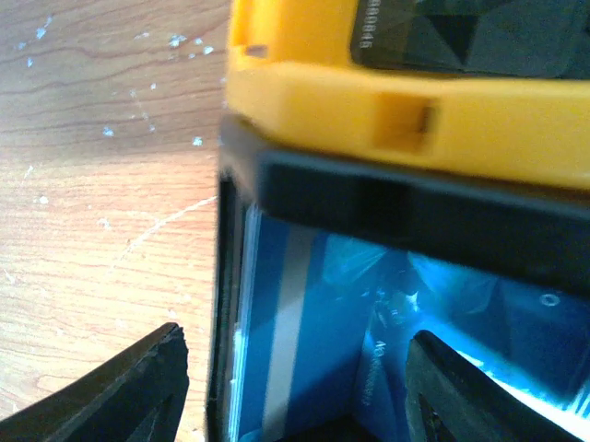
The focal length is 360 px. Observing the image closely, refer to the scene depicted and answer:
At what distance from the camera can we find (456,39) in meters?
0.094

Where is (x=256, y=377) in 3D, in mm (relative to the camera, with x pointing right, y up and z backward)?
(-11, -45, -102)

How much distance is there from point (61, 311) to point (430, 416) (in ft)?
0.721

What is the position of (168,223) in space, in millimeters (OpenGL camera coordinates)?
(-58, -2, -165)

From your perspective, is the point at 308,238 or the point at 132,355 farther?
the point at 308,238

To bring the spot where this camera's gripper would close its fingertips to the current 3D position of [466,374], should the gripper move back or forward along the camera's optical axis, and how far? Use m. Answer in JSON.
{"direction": "back", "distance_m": 0.028}

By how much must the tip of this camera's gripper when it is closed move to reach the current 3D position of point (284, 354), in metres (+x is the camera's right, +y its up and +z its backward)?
(-0.004, -0.007, -0.009)

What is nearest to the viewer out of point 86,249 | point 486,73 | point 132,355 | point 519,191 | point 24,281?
point 519,191

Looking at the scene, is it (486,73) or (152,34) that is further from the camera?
(152,34)

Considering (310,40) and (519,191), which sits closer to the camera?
(519,191)

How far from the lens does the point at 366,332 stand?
122mm

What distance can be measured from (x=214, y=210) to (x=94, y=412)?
103mm

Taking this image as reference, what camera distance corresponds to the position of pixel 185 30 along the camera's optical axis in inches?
5.47

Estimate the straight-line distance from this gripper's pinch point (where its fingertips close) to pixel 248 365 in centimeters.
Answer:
1.7

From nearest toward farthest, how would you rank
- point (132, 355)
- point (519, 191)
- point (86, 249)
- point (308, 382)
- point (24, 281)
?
point (519, 191) < point (132, 355) < point (308, 382) < point (86, 249) < point (24, 281)

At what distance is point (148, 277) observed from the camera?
0.586 ft

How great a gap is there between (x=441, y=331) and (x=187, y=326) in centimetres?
12.0

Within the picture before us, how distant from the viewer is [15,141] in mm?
198

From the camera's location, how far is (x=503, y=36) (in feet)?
0.291

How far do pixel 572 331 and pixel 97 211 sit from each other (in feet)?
0.643

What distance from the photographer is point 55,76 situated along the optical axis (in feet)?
0.569

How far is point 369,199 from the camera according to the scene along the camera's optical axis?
0.044 m

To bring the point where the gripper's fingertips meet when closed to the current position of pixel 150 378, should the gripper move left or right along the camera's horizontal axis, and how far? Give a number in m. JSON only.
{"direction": "left", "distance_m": 0.031}

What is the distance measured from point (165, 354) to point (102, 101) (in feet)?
0.435

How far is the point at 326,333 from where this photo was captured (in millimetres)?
112

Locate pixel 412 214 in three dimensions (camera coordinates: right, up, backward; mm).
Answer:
(14, 1, -42)

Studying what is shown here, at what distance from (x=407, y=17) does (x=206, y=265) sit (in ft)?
0.398
